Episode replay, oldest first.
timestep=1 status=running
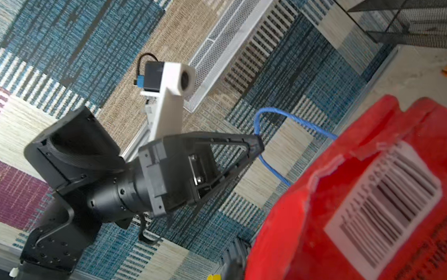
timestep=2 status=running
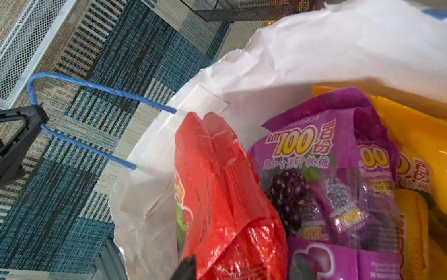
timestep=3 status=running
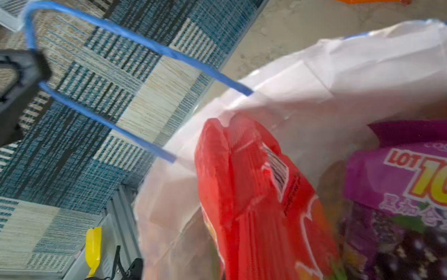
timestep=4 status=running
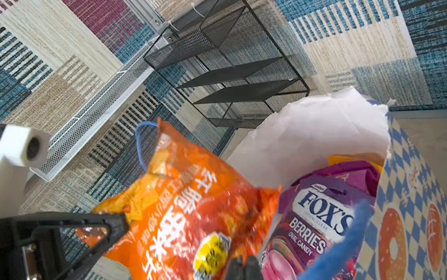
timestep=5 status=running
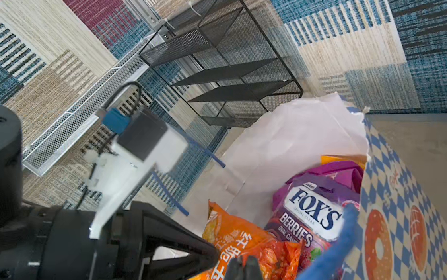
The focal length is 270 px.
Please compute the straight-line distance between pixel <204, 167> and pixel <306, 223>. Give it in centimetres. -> 74.0 centimeters.
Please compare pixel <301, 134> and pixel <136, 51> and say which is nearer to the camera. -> Pixel <301, 134>.
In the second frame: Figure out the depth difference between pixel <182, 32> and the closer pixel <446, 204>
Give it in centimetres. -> 57.1 centimeters.
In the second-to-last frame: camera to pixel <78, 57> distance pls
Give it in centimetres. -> 74.5 centimeters.
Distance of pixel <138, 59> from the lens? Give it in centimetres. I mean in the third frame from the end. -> 61.8 centimeters.
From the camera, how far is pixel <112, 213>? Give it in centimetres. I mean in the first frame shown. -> 30.9 centimeters.
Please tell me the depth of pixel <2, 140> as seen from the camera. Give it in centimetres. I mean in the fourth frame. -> 23.5 centimeters.
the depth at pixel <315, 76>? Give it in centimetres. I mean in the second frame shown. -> 23.3 centimeters.
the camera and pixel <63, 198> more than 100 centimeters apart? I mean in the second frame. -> No.
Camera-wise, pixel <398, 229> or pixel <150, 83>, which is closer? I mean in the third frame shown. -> Pixel <398, 229>.
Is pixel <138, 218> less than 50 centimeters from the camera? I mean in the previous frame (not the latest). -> Yes.
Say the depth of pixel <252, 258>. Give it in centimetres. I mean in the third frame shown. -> 7.3 centimeters.
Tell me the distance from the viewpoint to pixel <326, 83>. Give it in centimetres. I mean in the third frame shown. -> 14.9 centimeters.
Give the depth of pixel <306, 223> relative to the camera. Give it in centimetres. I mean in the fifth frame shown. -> 27.6 centimeters.
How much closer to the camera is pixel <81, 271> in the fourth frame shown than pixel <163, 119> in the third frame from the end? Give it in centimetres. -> 49.4 centimeters.
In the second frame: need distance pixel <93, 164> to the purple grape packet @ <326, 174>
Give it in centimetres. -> 68.1 centimeters.
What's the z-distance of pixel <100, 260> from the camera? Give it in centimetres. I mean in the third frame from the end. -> 67.4 centimeters.
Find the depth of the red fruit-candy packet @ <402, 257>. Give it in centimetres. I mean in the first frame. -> 8.9 centimeters.
